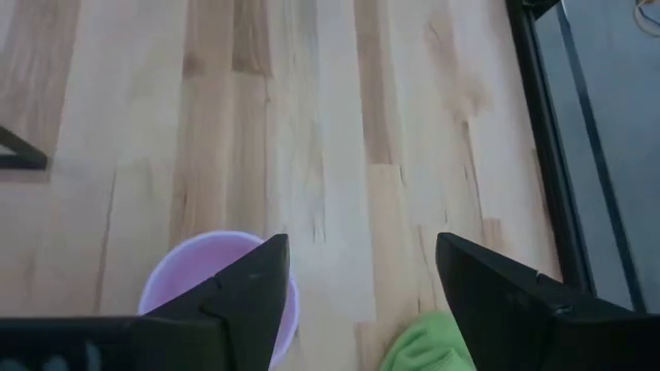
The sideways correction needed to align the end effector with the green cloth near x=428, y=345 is 7 centimetres right.
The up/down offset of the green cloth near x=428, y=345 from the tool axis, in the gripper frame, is 16 centimetres down.
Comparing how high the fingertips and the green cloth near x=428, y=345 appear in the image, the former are higher.
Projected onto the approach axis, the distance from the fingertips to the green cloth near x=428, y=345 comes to 12 centimetres.
